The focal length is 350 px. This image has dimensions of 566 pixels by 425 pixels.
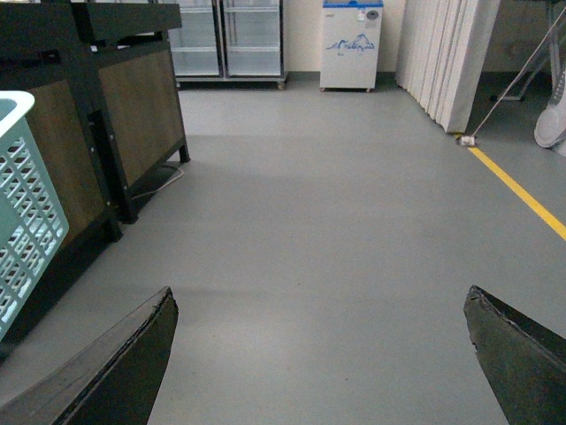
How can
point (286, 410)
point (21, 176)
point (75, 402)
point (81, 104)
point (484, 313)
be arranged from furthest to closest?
point (81, 104), point (286, 410), point (21, 176), point (484, 313), point (75, 402)

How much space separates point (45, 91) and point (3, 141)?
704mm

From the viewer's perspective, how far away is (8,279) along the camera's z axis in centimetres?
42.6

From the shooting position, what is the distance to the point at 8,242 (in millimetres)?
392

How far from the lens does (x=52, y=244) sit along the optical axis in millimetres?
565

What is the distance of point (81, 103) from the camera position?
1038 mm

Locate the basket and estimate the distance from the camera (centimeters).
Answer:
(22,212), 42.3 centimeters

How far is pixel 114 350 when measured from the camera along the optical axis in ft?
0.238

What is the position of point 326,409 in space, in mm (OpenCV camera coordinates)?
(88, 390, 709)

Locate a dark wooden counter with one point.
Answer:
(133, 106)

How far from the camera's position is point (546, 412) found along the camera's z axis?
0.237ft

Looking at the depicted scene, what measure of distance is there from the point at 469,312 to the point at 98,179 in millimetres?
1254

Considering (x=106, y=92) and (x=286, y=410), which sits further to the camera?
(x=106, y=92)

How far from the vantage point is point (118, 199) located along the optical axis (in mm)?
1247

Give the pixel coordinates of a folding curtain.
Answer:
(452, 53)

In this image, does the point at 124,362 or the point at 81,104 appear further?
the point at 81,104

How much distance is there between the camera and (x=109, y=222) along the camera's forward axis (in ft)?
3.939

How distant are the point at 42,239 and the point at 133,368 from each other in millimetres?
520

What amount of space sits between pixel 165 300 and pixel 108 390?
2.6 cm

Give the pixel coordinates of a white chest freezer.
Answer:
(352, 44)

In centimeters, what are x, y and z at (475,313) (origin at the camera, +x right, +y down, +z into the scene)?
(5.1, 2.6, 9.4)
